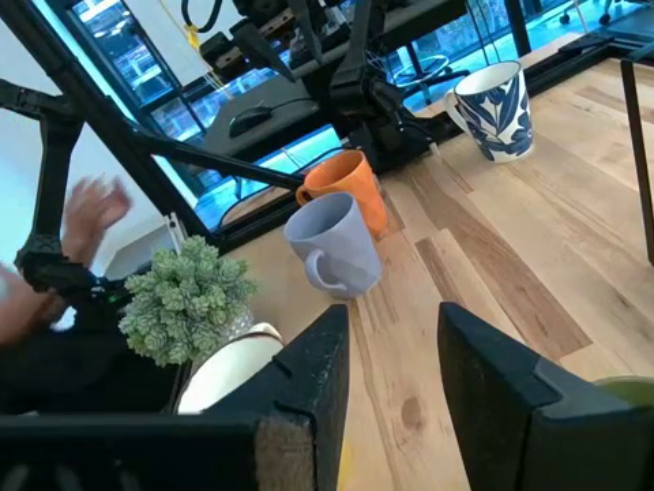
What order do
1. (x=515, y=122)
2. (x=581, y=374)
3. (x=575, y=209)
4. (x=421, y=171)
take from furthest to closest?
1. (x=421, y=171)
2. (x=515, y=122)
3. (x=575, y=209)
4. (x=581, y=374)

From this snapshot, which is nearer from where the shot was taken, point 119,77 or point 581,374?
point 581,374

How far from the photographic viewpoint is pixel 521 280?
1.342ft

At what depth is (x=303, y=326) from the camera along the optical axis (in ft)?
1.688

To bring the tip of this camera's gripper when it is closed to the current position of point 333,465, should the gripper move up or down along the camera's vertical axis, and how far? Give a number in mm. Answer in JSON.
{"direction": "down", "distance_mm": 21}

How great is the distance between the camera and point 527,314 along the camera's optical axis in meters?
0.376

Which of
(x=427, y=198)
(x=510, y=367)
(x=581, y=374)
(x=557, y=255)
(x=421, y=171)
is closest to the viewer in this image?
(x=510, y=367)

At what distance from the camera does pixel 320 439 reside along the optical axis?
0.214 ft

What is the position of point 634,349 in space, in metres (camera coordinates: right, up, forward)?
(0.225, -0.076, 0.306)

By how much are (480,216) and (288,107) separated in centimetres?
69.0

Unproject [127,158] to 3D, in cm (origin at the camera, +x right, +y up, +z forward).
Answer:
(-29.8, 13.0, 67.9)

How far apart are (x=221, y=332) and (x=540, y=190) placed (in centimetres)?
39.2

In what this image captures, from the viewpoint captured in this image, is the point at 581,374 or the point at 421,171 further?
the point at 421,171

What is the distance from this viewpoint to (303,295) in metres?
0.564

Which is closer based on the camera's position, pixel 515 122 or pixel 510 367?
pixel 510 367

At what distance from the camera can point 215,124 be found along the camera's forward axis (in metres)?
1.285

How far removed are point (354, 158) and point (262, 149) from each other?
0.512 meters

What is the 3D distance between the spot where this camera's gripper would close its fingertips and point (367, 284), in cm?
39.9

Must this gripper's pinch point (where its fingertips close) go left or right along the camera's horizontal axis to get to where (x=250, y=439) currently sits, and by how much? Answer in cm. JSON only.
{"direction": "left", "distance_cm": 2.3}

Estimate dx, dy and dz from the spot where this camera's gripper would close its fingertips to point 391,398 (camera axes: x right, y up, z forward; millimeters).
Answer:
(40, -114, 271)

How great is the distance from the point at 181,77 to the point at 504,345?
3351 mm

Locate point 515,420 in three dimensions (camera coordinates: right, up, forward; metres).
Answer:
(0.027, -0.025, 0.062)

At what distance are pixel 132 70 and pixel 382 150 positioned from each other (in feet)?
9.566

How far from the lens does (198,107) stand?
3178 millimetres

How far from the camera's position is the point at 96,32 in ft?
9.628

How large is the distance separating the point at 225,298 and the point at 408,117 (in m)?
0.421

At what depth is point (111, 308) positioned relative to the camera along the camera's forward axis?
0.814m
